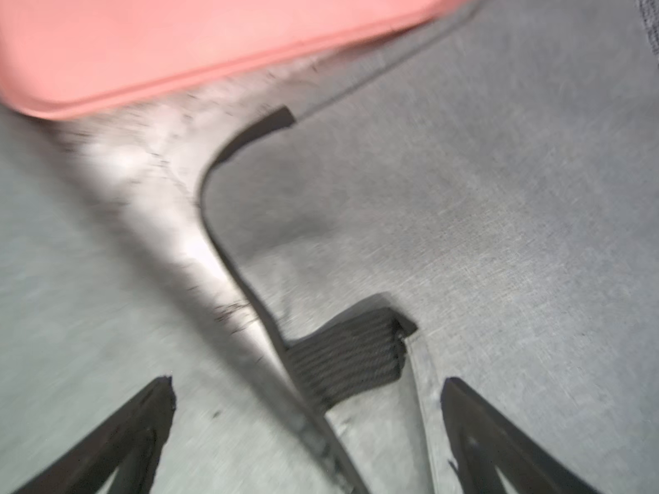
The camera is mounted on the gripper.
1. is point [177, 265] closer than 8 cm to the camera
True or false?
false
2. At what distance from the camera does point [357, 326] appear?
Estimated at 16.5 cm.
3. How far is point [224, 277] from me, looking through this camera?
Depth: 18.5 cm.
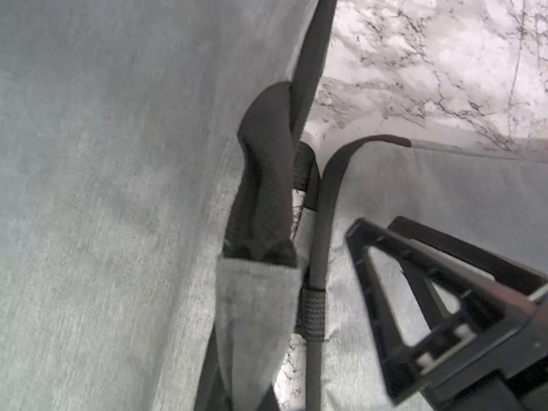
4. is point [420, 87] closer than 51 cm to the camera
True or false?
true
5. At what distance from the camera does point [509, 42] appear?
Estimated at 35.5 cm.
6. How far is point [475, 157] from me, looking through this camera?
Depth: 30.2 cm.
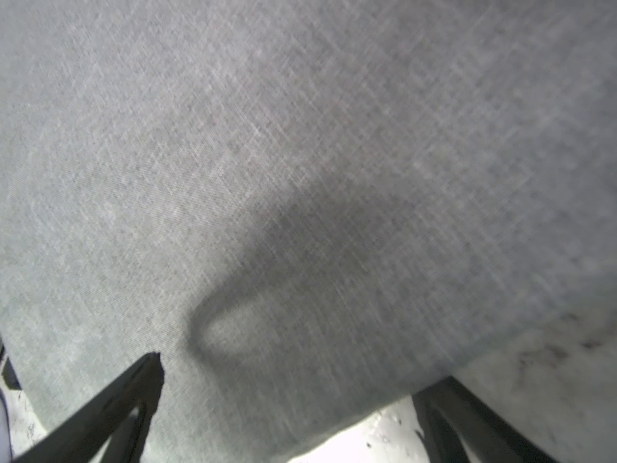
7. is point [445, 144] closer than 3 cm to the camera
True or false?
false
8. At what distance from the camera does point [403, 411] appear?
Estimated at 10.5 cm.
9. How far is point [505, 54] from me, looking through this camera?
Depth: 6.8 cm.
